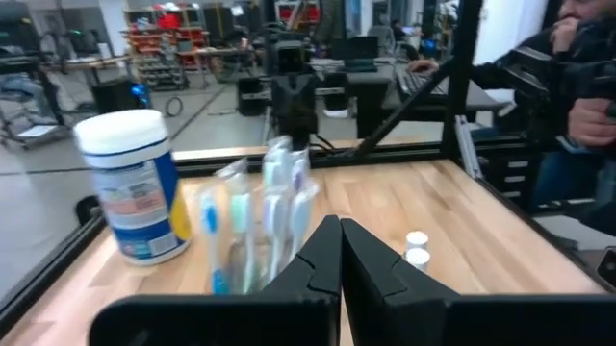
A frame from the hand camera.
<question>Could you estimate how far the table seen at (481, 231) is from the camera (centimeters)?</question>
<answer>49.7 cm</answer>
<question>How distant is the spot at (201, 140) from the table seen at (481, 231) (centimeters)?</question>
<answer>268.1 cm</answer>
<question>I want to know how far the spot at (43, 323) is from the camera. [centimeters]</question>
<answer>37.3 cm</answer>
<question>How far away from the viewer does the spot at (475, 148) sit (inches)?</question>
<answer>29.5 in</answer>
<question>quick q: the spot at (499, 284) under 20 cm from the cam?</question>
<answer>no</answer>
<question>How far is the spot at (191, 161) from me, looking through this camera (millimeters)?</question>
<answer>752 mm</answer>
